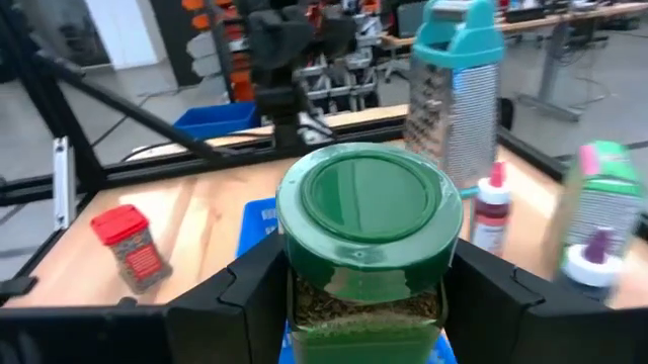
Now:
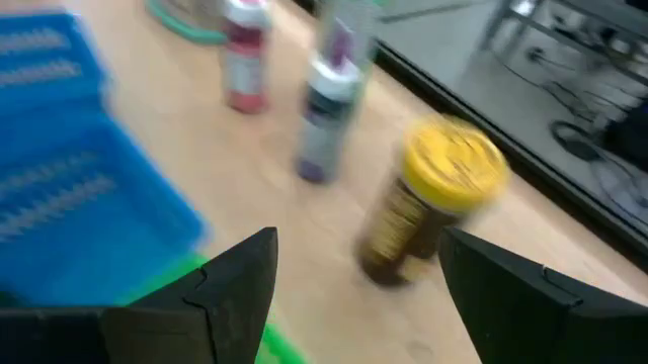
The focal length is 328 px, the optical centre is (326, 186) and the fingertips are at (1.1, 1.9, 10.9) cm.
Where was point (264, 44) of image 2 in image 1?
[507, 216]
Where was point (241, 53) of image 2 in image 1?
[483, 221]
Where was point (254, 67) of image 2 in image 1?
[496, 233]
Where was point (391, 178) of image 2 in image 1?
out of view
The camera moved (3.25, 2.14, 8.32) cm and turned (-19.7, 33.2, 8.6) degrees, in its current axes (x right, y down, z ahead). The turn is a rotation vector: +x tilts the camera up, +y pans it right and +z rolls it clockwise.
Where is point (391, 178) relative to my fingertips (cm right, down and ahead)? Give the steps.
Match in image 1: out of view, so can't triangulate
Depth by eye ≈ 16.9 cm
Right of the camera = (x − centre x) × depth / focal length = (391 − 326) × 16.9 / 328 = 3.3 cm
Down from the camera = (y − centre y) × depth / focal length = (178 − 186) × 16.9 / 328 = -0.4 cm
From the fingertips = (right, down, depth) − fingertips = (3.3, -0.4, 16.9) − (1.1, 1.9, 10.9) = (2.2, -2.3, 6.0) cm
Would closing now pinch that exact spot? no
